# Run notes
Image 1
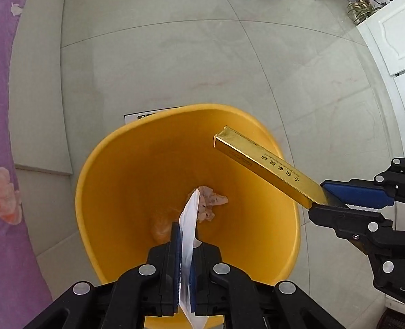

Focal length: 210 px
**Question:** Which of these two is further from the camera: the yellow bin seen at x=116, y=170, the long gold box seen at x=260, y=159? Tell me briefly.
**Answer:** The yellow bin.

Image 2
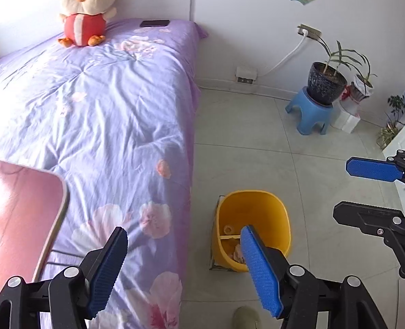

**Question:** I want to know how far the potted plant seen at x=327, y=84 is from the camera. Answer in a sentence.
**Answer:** Its depth is about 99.5 centimeters.

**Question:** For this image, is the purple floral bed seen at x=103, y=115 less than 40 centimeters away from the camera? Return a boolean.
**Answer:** false

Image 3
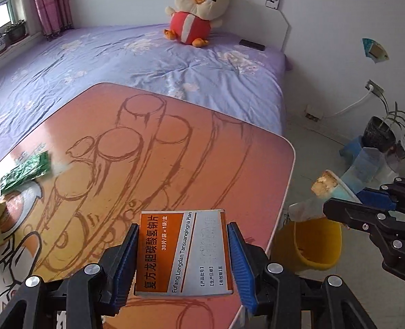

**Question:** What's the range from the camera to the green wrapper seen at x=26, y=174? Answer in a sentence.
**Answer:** That's 20.0 centimeters.

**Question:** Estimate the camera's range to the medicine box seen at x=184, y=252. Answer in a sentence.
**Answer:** It's roughly 10.0 centimeters from the lens.

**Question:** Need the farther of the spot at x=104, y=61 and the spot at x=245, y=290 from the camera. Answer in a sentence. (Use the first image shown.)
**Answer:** It would be the spot at x=104, y=61.

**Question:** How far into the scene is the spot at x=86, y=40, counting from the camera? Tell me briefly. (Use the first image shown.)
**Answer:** 52.9 centimeters.

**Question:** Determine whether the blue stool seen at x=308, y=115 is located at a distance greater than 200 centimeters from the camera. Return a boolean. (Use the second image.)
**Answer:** false

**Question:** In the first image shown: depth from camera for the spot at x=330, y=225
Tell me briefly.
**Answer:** Depth: 11.5 centimeters.

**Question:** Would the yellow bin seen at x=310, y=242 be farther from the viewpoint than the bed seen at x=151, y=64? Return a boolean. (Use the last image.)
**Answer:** false

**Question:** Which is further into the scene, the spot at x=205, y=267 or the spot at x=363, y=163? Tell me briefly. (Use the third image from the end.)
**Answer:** Probably the spot at x=363, y=163.

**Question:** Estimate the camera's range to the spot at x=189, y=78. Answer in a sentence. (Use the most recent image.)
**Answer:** The spot at x=189, y=78 sits about 86.6 centimeters away.

